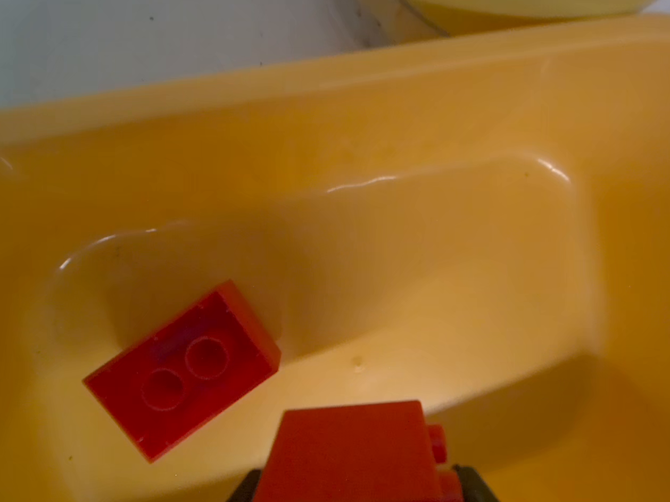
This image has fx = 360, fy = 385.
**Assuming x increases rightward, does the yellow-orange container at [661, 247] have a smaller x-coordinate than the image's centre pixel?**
no

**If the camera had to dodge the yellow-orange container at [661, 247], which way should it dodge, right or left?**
left

